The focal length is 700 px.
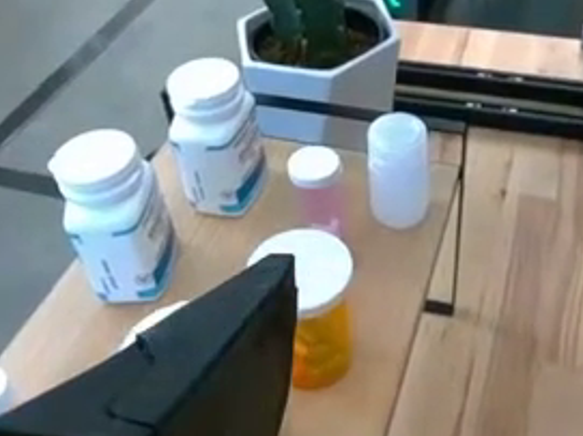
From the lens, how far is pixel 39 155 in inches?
84.53

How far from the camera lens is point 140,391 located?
0.068 meters

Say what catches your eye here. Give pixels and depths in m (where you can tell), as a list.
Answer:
- orange white-capped bottle [304, 306]
- small clear vial [396, 168]
- cactus [315, 52]: 0.576 m

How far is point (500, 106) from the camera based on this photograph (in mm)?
688

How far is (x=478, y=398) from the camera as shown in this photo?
48.2 cm

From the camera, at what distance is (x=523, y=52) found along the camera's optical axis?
761 millimetres

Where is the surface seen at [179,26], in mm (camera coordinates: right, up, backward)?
(-402, 707, -2612)

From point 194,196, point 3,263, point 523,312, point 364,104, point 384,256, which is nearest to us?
point 384,256

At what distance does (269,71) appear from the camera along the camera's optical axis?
1.828ft

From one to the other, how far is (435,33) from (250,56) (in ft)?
1.059

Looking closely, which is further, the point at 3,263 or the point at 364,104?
the point at 3,263

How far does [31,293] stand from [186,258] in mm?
1470

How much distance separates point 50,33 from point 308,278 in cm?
261.7

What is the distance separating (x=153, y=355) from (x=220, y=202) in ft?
1.139

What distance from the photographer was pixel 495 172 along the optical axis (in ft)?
2.094

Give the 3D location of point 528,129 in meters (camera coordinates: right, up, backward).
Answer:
(0.238, 0.088, -0.673)

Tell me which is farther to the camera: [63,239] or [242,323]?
[63,239]

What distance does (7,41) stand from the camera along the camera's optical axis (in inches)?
104.60
